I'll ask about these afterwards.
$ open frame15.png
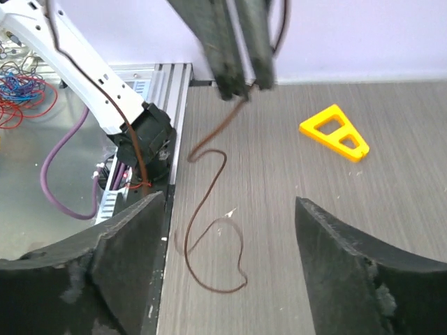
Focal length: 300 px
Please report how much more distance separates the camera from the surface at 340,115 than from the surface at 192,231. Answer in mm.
around 98 mm
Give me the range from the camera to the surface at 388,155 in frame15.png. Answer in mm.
around 553 mm
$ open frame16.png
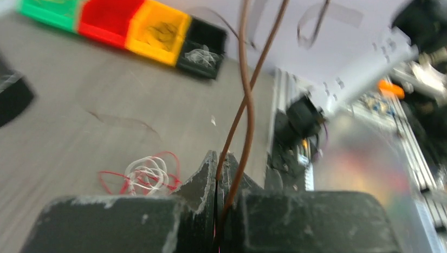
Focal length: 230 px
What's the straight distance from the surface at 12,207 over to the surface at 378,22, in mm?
around 916 mm
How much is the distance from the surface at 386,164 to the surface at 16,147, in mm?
around 917 mm
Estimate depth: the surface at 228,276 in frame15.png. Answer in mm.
around 454 mm
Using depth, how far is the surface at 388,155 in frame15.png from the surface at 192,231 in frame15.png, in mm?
around 384 mm
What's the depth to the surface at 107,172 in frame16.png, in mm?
around 422 mm
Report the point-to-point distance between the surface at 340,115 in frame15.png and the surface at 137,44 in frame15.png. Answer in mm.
around 483 mm
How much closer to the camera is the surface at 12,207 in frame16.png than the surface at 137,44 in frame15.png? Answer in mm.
361 mm
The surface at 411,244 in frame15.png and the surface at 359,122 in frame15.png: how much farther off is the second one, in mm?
around 145 mm
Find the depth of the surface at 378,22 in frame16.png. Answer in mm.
around 657 mm
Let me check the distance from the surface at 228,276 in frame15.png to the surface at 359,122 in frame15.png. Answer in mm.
around 399 mm
